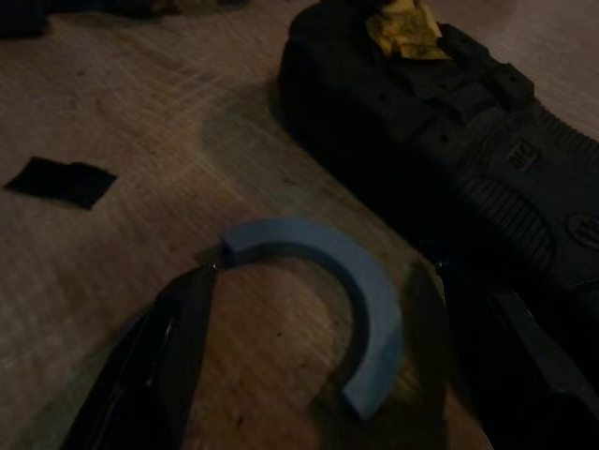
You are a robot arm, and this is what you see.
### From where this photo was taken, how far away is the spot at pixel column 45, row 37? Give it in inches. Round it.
approx. 7 in

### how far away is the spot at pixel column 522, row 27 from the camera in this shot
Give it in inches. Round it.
approx. 10 in

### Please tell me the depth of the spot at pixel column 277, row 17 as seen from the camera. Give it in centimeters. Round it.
approx. 21 cm

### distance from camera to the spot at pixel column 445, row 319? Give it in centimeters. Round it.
approx. 11 cm

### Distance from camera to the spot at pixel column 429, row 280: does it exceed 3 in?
yes

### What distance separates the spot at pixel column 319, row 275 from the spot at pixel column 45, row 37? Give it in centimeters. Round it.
approx. 17 cm

